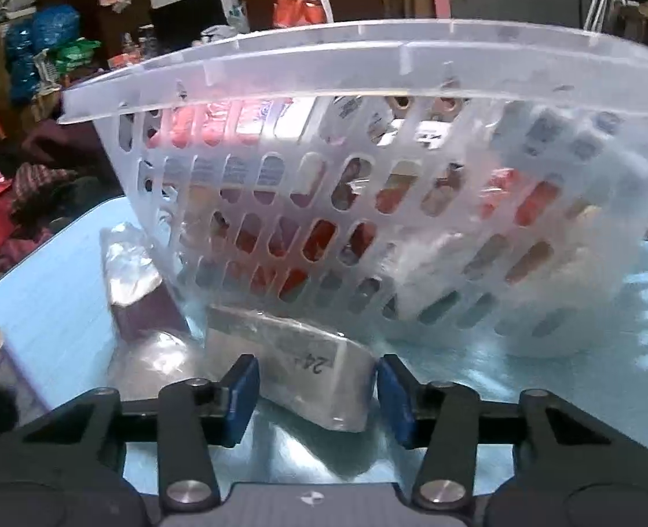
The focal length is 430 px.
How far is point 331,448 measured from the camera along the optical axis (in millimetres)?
153

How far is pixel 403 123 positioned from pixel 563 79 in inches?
2.16

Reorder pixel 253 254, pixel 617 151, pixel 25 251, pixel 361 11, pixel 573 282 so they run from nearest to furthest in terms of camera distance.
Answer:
pixel 617 151, pixel 573 282, pixel 253 254, pixel 25 251, pixel 361 11

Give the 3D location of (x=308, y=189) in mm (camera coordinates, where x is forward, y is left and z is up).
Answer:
(162, 6, 28)

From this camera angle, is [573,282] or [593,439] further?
[573,282]

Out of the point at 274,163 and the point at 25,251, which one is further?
the point at 25,251

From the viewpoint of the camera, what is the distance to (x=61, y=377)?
19.5 centimetres

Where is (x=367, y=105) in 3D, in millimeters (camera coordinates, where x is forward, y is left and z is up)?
(135, -14, 52)

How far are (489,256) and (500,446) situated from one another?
0.07 meters

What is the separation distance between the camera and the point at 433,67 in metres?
0.11

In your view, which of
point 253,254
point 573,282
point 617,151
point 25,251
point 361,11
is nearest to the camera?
point 617,151

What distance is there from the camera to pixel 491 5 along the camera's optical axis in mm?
1968

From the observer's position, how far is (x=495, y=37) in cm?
24.6

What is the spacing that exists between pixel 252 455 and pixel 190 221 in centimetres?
10.7

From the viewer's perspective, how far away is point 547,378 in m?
0.16

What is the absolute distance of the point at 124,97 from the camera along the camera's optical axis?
16.0 cm

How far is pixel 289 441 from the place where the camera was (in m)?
0.16

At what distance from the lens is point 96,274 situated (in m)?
0.28

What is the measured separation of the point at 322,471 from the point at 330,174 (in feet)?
0.36

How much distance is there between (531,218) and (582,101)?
4.9 centimetres

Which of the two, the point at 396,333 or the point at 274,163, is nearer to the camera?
the point at 274,163

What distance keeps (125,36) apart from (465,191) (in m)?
3.28

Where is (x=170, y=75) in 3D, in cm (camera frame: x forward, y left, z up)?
(14.5, 5.8, 7.1)
